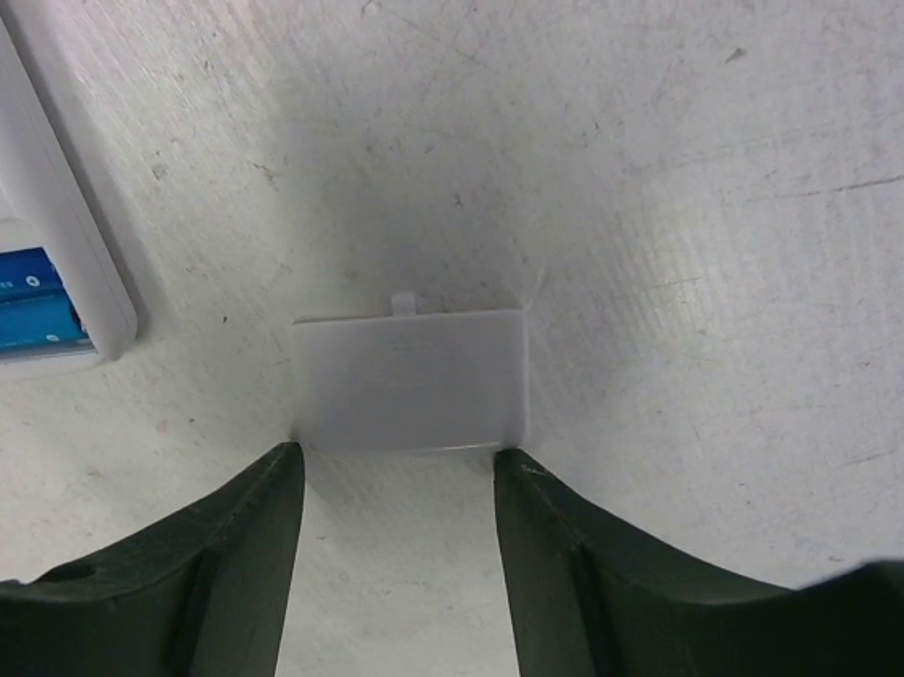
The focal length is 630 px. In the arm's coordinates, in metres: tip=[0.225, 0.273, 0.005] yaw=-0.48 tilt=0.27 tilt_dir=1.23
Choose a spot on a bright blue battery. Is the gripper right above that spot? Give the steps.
Bright blue battery: at (31, 323)
Going straight down, the gripper lands at: (396, 459)
Error right in the picture ≈ -0.069 m
Error up in the picture ≈ 0.041 m
Picture right, in the arm's axes = (cos(yaw), sin(yaw)) = (cos(-0.48), sin(-0.48)) = (0.887, -0.462)
Picture up, in the arm's axes = (-sin(yaw), cos(yaw)) = (0.462, 0.887)
Move = error right × picture right + error up × picture up = -0.069 × (0.887, -0.462) + 0.041 × (0.462, 0.887) = (-0.042, 0.068) m
Goal = tip + move = (0.225, 0.273) + (-0.042, 0.068) = (0.183, 0.341) m
Length of the move = √((-0.042)² + 0.068²) = 0.080 m
Lined up (within 0.02 m)? 0.080 ≥ 0.02, so no
